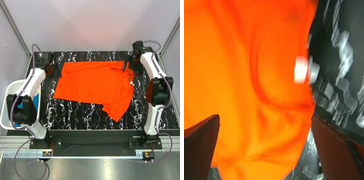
the small white label at <301, 70> ahead of fingertips along the gripper's pointing direction (inches): 4
lateral correction for the small white label at <301, 70> (inches): right 2
